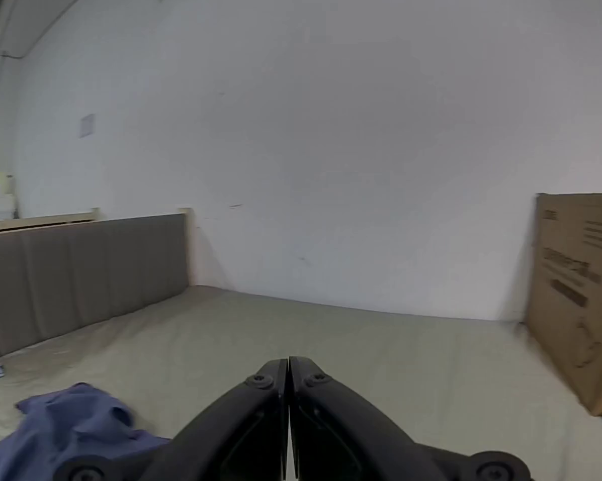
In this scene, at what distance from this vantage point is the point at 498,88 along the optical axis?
824 millimetres

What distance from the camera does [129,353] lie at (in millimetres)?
673

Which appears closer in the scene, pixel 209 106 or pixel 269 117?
pixel 269 117

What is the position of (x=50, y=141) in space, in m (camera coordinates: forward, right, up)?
(1.795, -2.237, 0.877)

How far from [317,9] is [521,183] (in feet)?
3.67

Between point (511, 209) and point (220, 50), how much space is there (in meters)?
1.48

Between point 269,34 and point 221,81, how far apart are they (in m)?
0.32

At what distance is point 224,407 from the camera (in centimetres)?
7.1

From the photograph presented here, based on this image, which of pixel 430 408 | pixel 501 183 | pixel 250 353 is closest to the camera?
pixel 430 408

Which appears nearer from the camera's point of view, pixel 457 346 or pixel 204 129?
pixel 457 346

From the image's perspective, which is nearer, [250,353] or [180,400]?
[180,400]

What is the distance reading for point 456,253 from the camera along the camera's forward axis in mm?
977

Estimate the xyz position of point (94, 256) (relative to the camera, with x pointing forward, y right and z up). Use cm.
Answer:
(83.1, -72.2, -5.7)

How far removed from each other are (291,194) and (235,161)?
1.027 feet

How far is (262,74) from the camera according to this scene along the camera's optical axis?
112.8 cm

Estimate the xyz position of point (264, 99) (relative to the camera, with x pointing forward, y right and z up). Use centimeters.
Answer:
(114.0, -15.5, 61.2)

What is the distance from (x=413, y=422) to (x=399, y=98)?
3.416 ft

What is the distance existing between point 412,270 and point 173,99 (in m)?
1.42

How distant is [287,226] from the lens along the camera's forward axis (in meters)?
1.19

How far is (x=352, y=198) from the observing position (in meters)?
1.08

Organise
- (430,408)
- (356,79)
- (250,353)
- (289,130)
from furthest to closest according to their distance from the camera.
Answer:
1. (289,130)
2. (356,79)
3. (250,353)
4. (430,408)

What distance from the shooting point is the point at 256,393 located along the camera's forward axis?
7.9 cm

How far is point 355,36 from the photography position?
0.97 m
